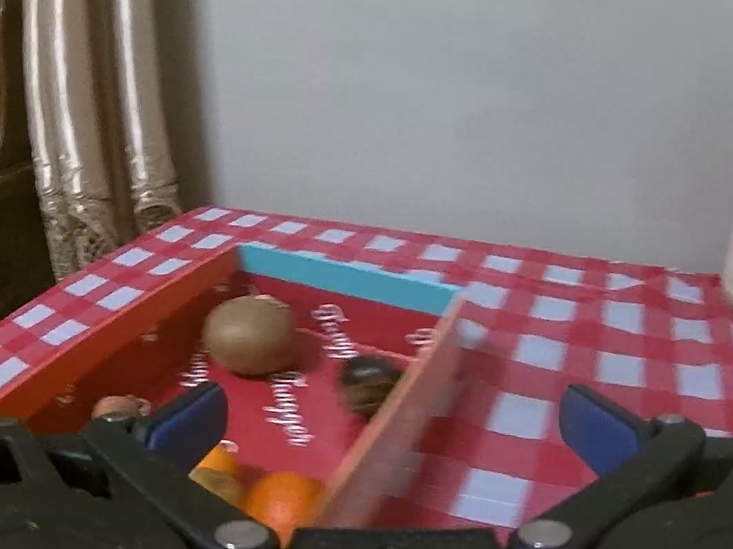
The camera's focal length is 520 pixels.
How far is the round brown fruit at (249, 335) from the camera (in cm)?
31.1
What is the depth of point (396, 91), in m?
0.512
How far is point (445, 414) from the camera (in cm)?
28.0
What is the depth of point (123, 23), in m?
0.504
